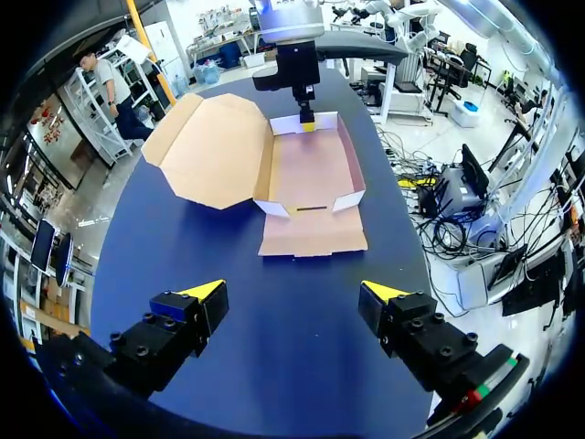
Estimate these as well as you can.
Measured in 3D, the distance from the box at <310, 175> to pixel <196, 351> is 0.287 metres.
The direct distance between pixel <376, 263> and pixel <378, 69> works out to 2.313 metres.
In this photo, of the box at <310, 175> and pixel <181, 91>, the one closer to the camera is the box at <310, 175>.
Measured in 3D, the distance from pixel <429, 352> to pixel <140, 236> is 0.449 metres.
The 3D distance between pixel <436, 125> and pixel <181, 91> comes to 4.434 metres.
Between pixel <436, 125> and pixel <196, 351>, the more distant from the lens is pixel <436, 125>.
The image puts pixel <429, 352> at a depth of 0.038 metres.
